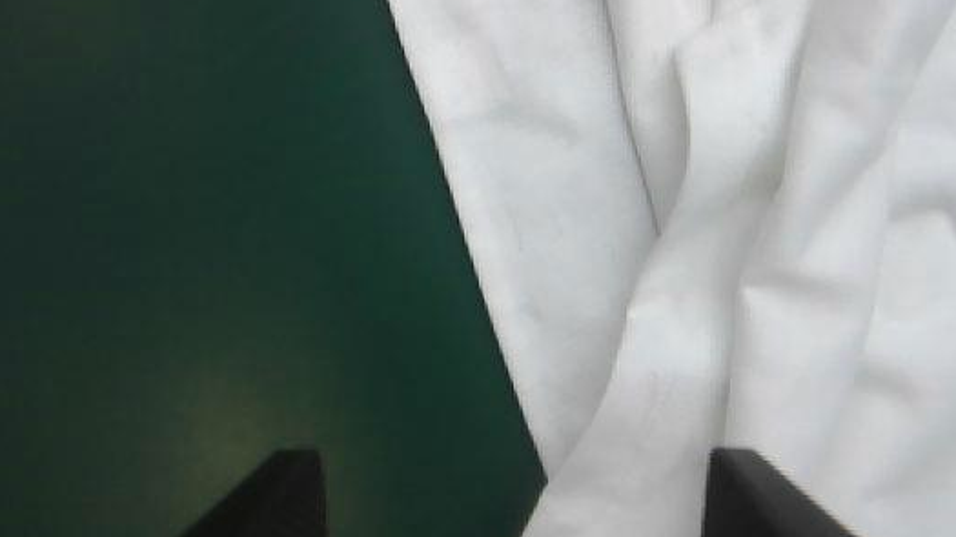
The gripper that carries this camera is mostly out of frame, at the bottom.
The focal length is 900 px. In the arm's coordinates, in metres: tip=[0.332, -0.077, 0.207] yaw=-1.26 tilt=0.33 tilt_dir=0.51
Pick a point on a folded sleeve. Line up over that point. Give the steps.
Folded sleeve: pixel (667, 485)
Spot straight below the gripper: (549, 374)
Offset right in the image ≈ 0.031 m
Offset up in the image ≈ -0.030 m
Image right, in the arm's axes = (cos(yaw), sin(yaw)) = (cos(-1.26), sin(-1.26)) = (0.306, -0.952)
Image up, in the arm's axes = (-sin(yaw), cos(yaw)) = (0.952, 0.306)
Move = offset right * image right + offset up * image up = 0.031 * (0.306, -0.952) + (-0.030) * (0.952, 0.306) = (-0.019, -0.039) m
New position = tip + move = (0.332, -0.077) + (-0.019, -0.039) = (0.313, -0.116) m
Length of the move = sqrt((-0.019)^2 + (-0.039)^2) = 0.043 m
Lined up before the move (within 0.02 m)? 0.043 >= 0.02, so no
